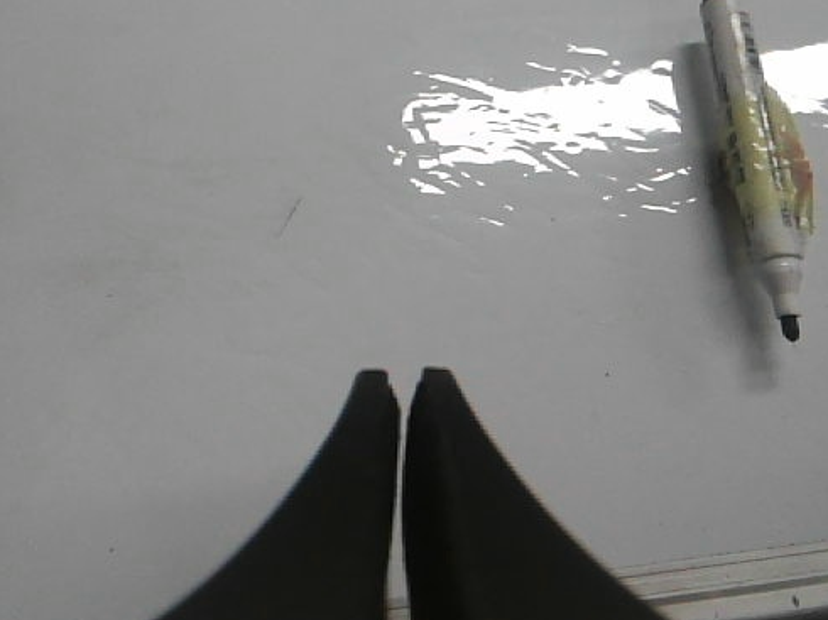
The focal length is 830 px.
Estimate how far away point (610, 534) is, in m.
0.255
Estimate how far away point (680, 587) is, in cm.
24.9
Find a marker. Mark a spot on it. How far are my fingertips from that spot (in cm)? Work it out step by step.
Where the fingertips would meet: at (400, 429), depth: about 11.6 cm
Marker: at (764, 163), depth: about 25.2 cm
Ahead = object depth - fingertip depth = 25.2 - 11.6 = 13.6 cm
Right of the fingertips: about 10.9 cm
Down from the fingertips: about -4.2 cm
Distance = sqrt(ahead^2 + right^2 + down^2) = sqrt(13.6^2 + 10.9^2 + (-4.2)^2) = 17.9 cm
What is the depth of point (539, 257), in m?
0.292
